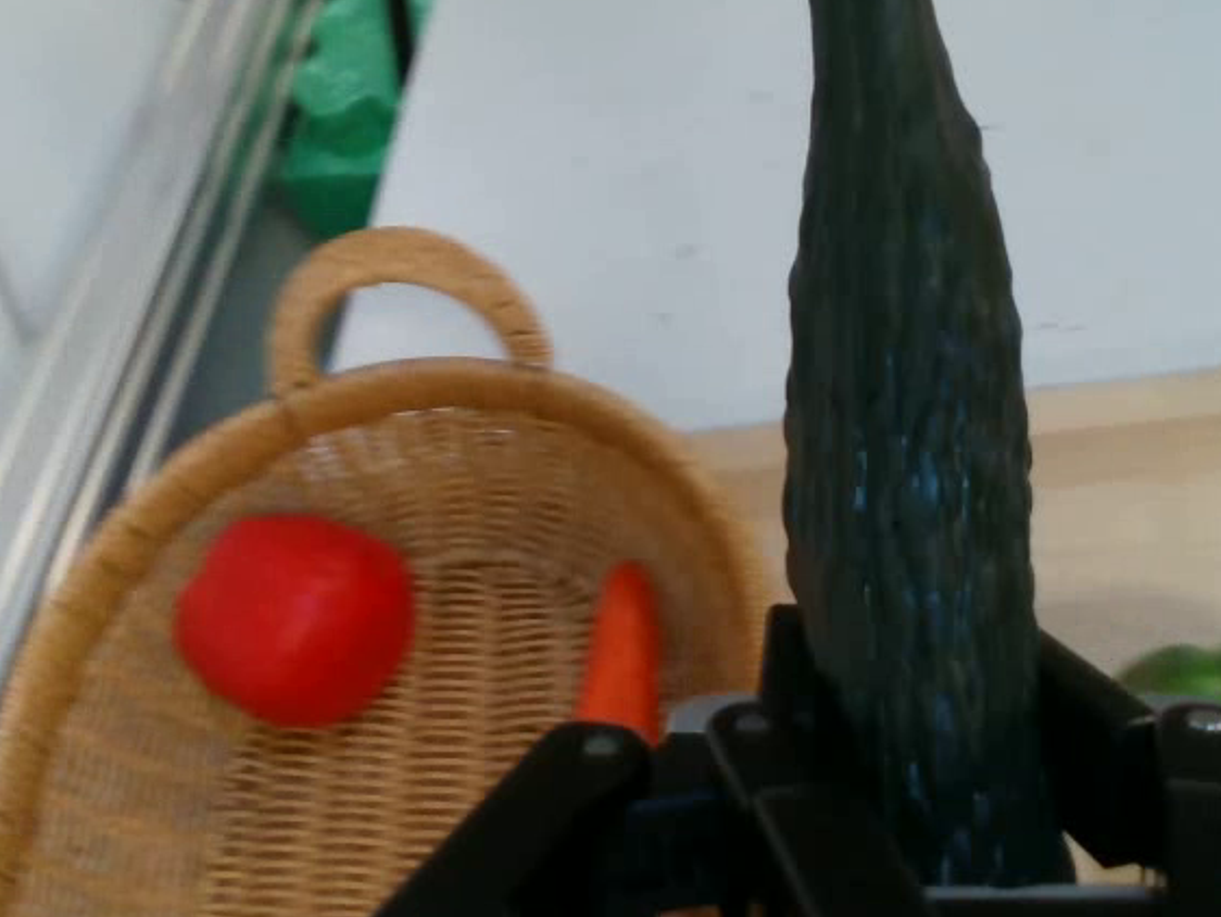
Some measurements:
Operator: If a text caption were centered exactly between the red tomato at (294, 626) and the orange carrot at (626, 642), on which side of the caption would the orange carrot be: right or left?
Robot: right
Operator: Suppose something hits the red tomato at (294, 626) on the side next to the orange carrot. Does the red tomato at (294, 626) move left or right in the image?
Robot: left
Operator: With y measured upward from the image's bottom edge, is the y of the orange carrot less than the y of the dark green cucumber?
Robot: yes
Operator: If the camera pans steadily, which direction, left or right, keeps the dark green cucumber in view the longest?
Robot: right
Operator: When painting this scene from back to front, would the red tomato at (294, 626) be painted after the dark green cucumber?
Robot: no
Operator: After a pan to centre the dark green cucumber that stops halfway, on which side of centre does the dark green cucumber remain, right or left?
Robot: right
